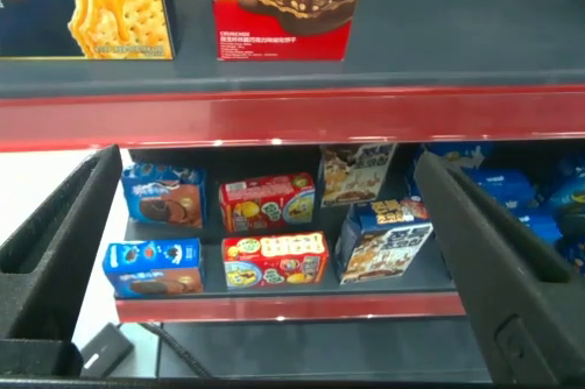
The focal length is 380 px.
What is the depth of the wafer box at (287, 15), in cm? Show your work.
Real size ≈ 9.5 cm
Edges: (215, 15), (353, 15)
Apparent size = 353 - 215 = 138 px
Depth = focal length * real size / apparent size = 380 * 9.5 / 138 = 26.2 cm
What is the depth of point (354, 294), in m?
0.579
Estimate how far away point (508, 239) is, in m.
0.077
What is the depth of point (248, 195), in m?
0.598
